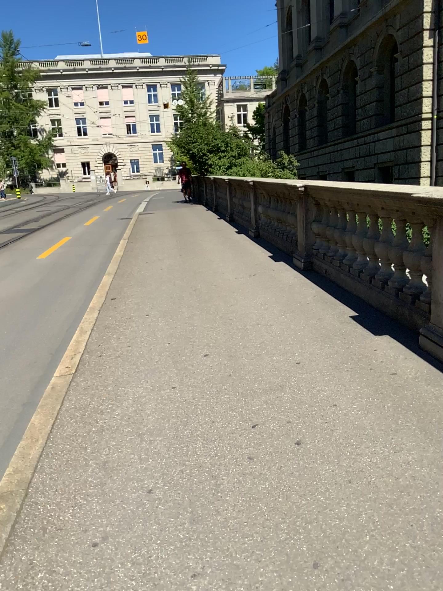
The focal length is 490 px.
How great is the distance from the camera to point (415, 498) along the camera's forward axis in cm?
200

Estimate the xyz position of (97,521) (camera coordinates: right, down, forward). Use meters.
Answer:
(-0.52, 0.94, 2.02)

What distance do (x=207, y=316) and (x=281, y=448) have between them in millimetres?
2291

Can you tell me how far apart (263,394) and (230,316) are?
5.31 ft

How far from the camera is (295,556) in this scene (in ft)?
5.79

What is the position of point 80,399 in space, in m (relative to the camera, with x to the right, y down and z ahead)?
(-0.92, 0.69, 3.19)

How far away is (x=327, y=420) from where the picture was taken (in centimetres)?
263

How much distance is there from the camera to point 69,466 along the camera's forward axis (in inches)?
95.8

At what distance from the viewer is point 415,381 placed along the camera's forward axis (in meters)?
2.94

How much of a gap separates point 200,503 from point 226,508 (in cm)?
12

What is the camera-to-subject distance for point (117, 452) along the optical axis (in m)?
2.52

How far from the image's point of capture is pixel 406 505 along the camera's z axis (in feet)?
6.46

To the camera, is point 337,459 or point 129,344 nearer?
point 337,459

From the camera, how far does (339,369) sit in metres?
3.22

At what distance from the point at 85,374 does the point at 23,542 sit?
5.61ft

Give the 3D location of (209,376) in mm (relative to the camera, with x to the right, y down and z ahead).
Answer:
(-85, 564, 3359)

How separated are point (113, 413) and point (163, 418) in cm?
33

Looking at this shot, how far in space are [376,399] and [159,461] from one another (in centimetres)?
126

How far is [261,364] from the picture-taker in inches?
137
